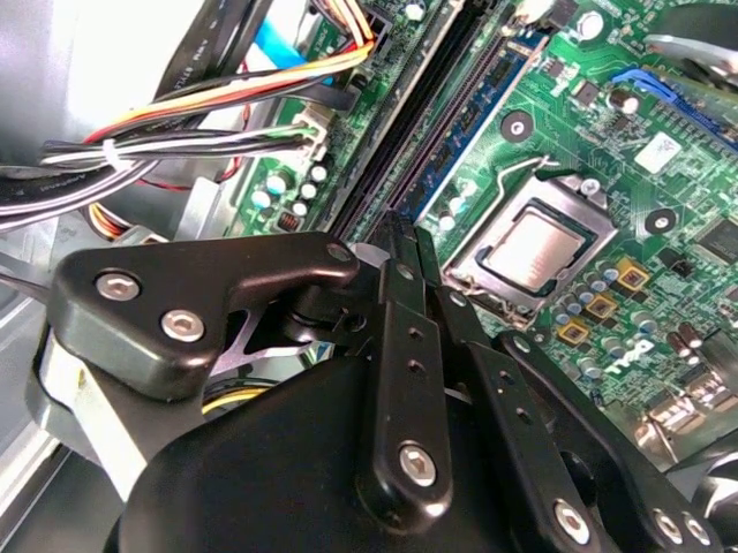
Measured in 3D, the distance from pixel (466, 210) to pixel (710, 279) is 11.5 cm.
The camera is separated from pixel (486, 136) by 17.4 cm.
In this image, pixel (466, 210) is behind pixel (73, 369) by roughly 11.6 cm.
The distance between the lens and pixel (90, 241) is 18.5 cm.
